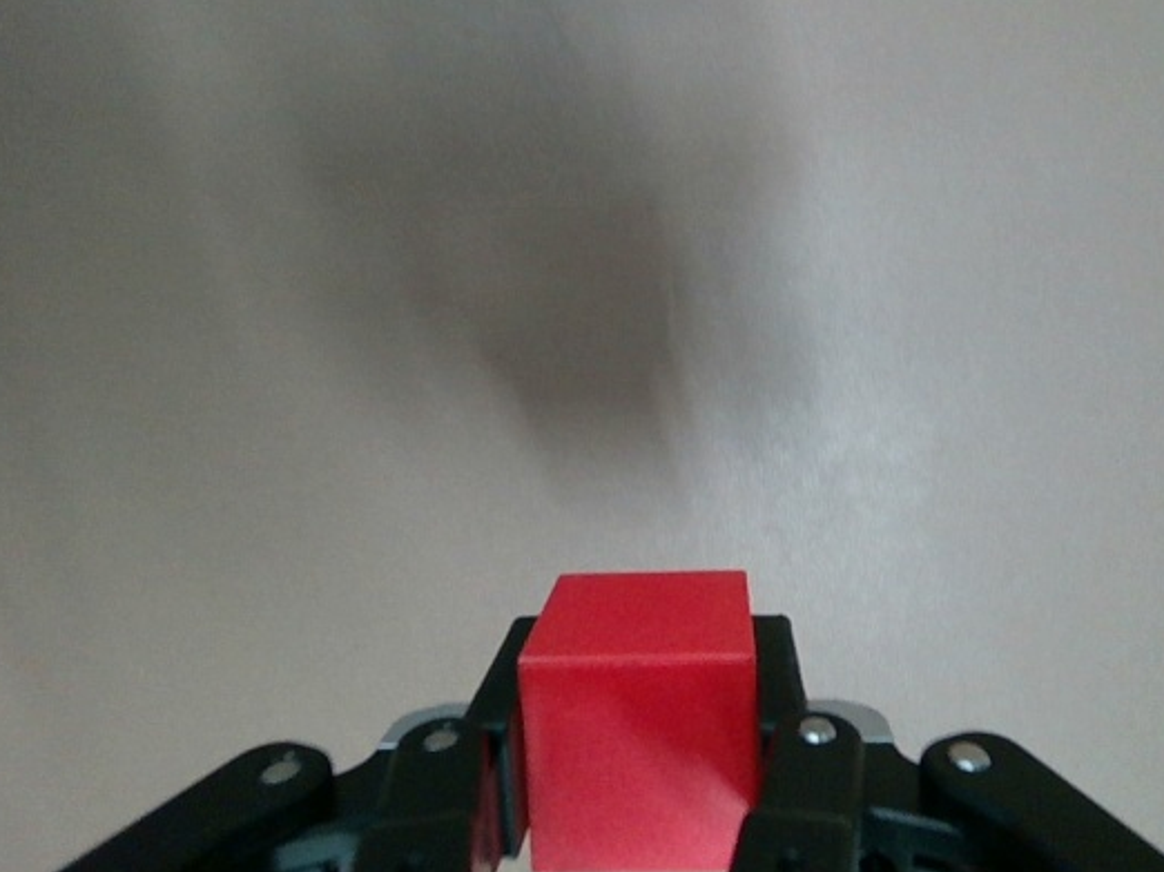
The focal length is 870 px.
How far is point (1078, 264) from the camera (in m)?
0.233
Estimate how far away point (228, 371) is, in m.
0.233
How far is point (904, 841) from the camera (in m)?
0.104
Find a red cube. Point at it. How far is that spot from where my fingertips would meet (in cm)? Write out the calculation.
Where the fingertips would meet: at (651, 661), depth ≈ 16.4 cm
Red cube: at (641, 661), depth ≈ 12.3 cm
Forward = object depth − fingertip depth = 12.3 − 16.4 = -4.1 cm
Right of the fingertips ≈ 0.1 cm
Down from the fingertips ≈ -1.5 cm
Total distance = √(forward² + right² + down²) = √((-4.1)² + 0.1² + (-1.5)²) = 4.4 cm
